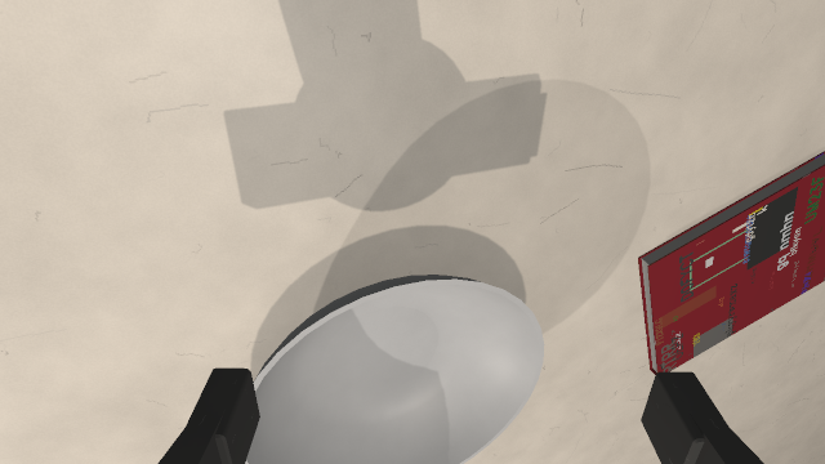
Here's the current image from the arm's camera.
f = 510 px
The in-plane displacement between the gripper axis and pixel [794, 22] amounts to 19.4cm to the right and 6.1cm up.
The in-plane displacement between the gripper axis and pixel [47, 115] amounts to 13.7cm to the left and 4.6cm up.
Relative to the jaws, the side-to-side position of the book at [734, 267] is 22.0cm to the right.
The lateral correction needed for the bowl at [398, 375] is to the left.
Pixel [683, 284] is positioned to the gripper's right.
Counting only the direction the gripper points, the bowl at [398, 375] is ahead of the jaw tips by 13.8cm.
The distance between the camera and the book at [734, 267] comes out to 36.5cm.
